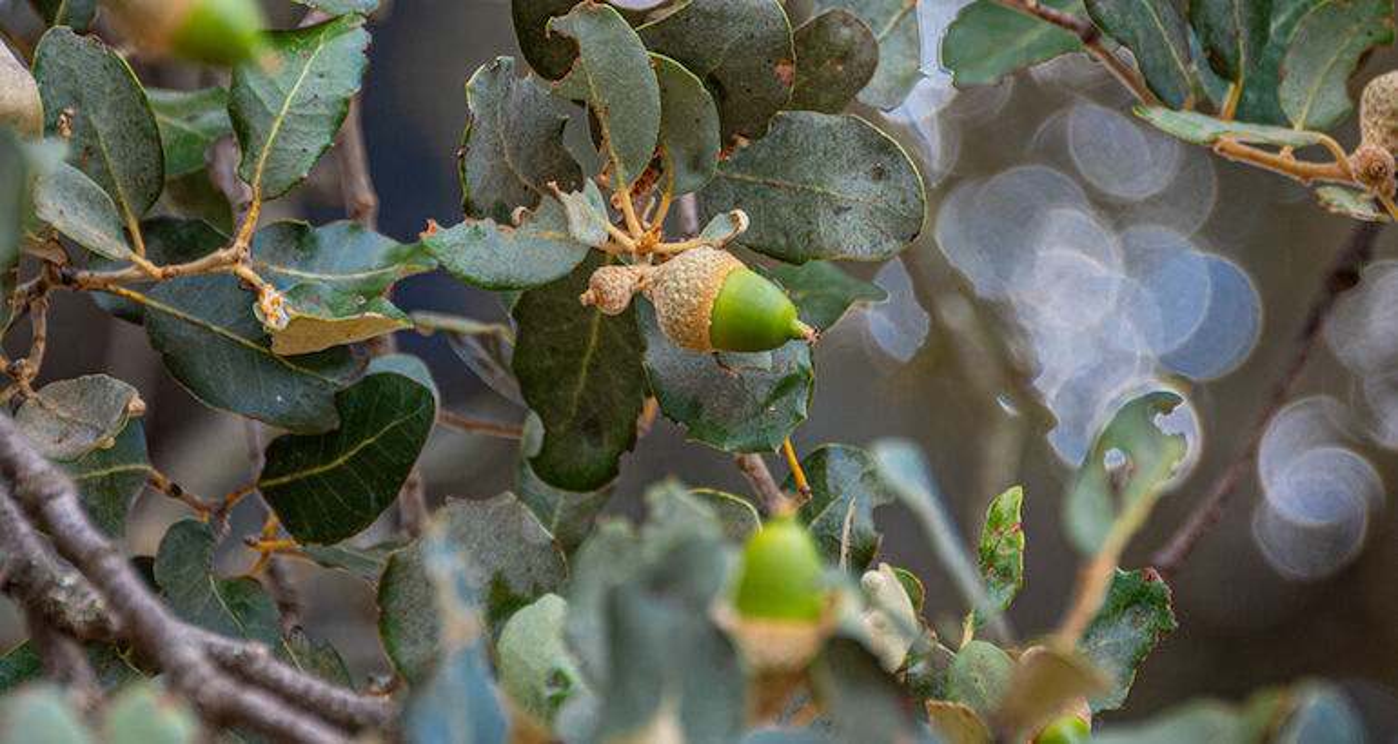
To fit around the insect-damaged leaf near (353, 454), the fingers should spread 2 cm.
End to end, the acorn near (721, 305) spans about 2 cm.
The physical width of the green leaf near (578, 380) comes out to 2 cm.
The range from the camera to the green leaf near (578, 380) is 26 cm.
